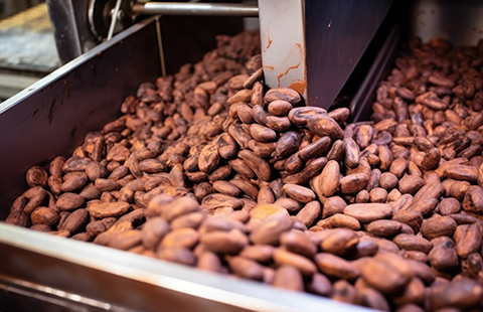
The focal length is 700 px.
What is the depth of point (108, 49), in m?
0.450
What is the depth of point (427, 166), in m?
0.381
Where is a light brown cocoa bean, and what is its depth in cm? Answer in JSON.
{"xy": [368, 211], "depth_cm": 33.8}
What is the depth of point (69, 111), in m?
0.420
